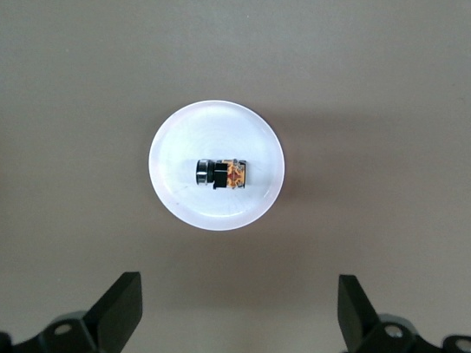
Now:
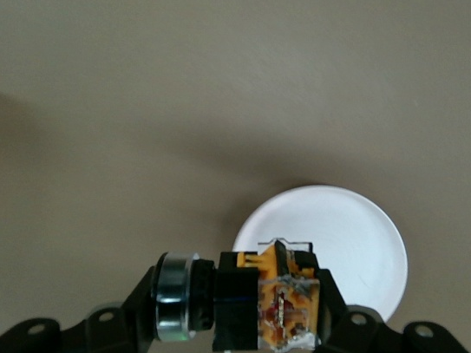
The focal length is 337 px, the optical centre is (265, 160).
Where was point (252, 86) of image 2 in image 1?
[121, 44]
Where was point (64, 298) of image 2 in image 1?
[48, 249]
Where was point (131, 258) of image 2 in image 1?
[83, 204]
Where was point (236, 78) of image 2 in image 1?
[107, 41]
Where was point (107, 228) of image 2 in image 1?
[57, 187]
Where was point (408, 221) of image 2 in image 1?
[275, 112]
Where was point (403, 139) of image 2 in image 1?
[248, 49]
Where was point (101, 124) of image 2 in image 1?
[22, 109]
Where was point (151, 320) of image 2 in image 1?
on the gripper
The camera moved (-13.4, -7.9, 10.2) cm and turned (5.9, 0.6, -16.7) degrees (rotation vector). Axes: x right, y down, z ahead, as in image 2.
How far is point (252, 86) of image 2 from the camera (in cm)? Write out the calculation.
Same point in image 1: (121, 44)
Lens distortion: small
Without the rotation = (121, 44) rotated by (-5.9, -0.6, 16.7) degrees = (155, 45)
Parallax in x = 155 - 252 = -97 px
Pixels from centre = 155 - 265 = -110 px
Depth = (focal length * move right - pixels from centre * move ahead) / parallax = (337 * (-13.4) - (-110) * 10.2) / (-97) = (-4515.8 - (-1122)) / (-97) = -3393.8 / (-97) = 35.0 cm
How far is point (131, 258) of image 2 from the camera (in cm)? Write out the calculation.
Same point in image 1: (83, 204)
Lens distortion: small
Without the rotation = (83, 204) rotated by (-5.9, -0.6, 16.7) degrees = (66, 184)
Parallax in y = 184 - 258 = -74 px
Pixels from centre = 184 - 160 = 24 px
Depth = (focal length * move down - pixels from centre * move ahead) / parallax = (337 * (-7.9) - 24 * 10.2) / (-74) = (-2662.3 - 244.8) / (-74) = -2907.1 / (-74) = 39.3 cm
